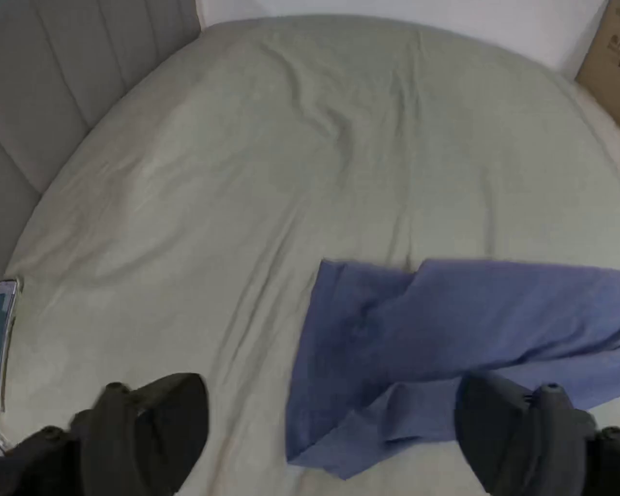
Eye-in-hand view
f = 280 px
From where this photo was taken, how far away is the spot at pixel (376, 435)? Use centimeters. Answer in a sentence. The range from the camera to the spot at pixel (376, 435) is 15 centimeters.
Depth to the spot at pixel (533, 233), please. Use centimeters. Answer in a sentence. The range from the camera to the spot at pixel (533, 233) is 23 centimeters.
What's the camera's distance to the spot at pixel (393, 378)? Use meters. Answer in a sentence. In camera coordinates, the spot at pixel (393, 378) has a depth of 0.18 meters.
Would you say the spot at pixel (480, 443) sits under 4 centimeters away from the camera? No
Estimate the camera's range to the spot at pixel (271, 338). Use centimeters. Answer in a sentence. Looking through the camera, the spot at pixel (271, 338) is about 20 centimeters away.
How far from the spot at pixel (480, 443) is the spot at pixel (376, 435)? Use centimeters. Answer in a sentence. Taking depth into account, the spot at pixel (376, 435) and the spot at pixel (480, 443) are 11 centimeters apart.
